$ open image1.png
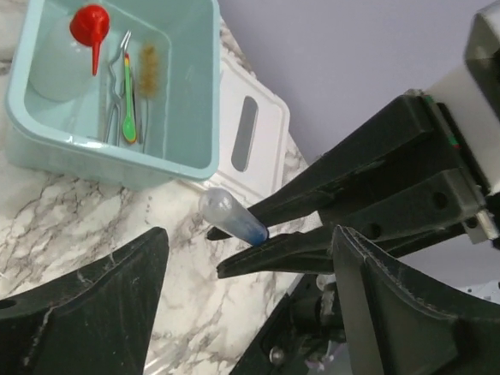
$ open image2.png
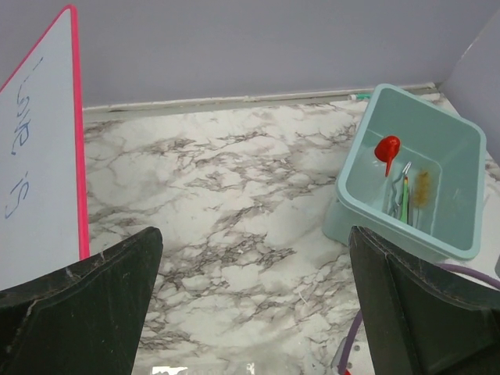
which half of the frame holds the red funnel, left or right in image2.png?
right
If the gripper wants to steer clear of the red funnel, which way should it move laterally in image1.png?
right
